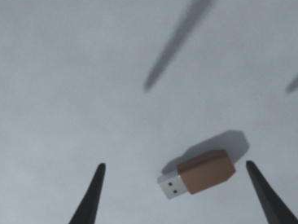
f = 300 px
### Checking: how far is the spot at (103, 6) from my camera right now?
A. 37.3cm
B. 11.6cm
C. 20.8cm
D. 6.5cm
B

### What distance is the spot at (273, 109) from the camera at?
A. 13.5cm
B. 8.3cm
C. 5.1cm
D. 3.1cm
A

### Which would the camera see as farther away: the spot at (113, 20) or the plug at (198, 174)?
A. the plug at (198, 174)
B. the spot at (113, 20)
A

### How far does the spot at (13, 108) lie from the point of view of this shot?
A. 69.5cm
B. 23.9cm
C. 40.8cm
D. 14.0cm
D

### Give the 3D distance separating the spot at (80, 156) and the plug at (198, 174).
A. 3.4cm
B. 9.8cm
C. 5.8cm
C

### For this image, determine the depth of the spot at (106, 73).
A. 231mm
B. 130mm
B

